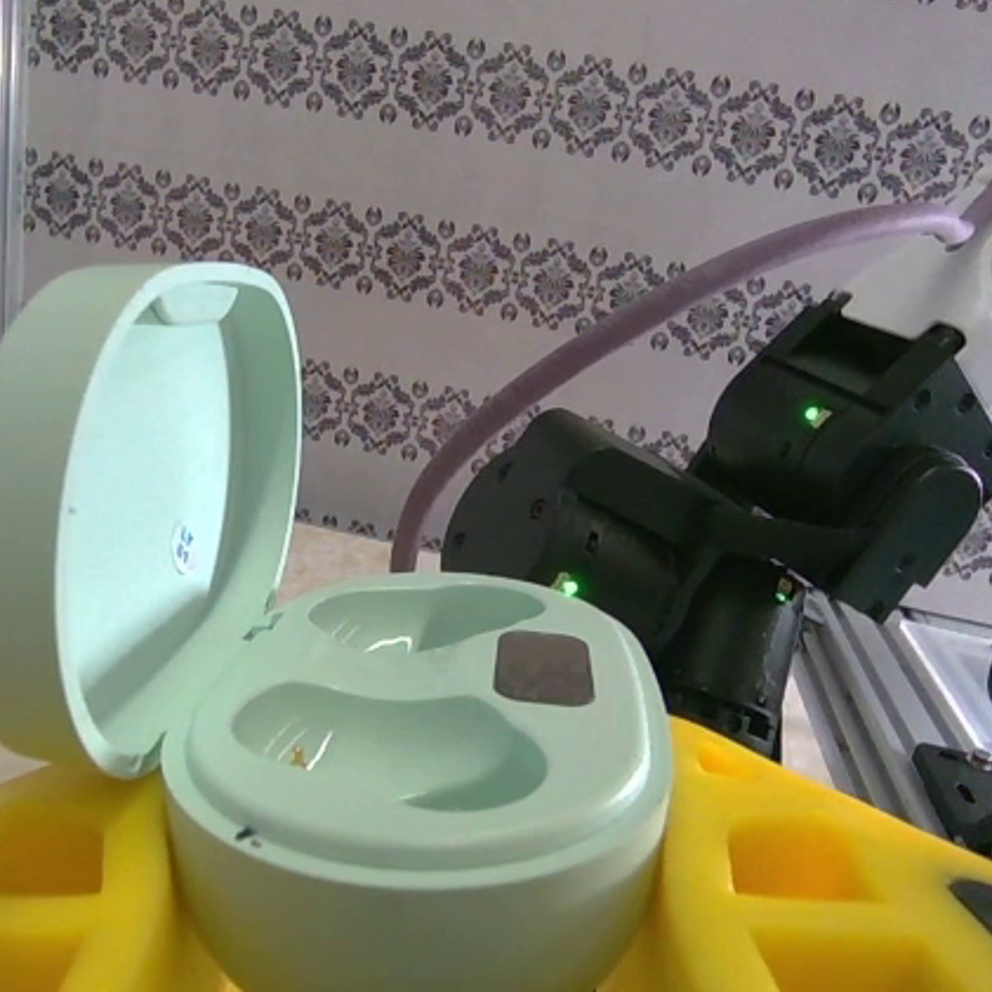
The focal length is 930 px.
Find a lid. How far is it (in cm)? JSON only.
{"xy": [130, 453], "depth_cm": 8.3}
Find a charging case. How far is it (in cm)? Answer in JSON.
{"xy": [413, 766], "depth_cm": 7.3}
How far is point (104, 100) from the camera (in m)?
0.750
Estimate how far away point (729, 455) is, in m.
0.318
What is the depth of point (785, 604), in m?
0.302
